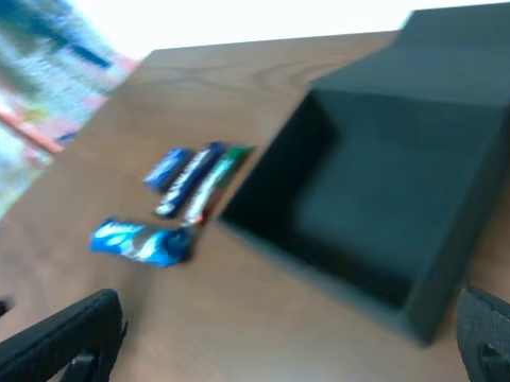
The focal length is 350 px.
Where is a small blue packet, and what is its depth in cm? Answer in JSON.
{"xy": [155, 245], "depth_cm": 40.5}
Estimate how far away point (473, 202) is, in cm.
24.6
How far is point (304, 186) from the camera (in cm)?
40.1
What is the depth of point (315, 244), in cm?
35.5
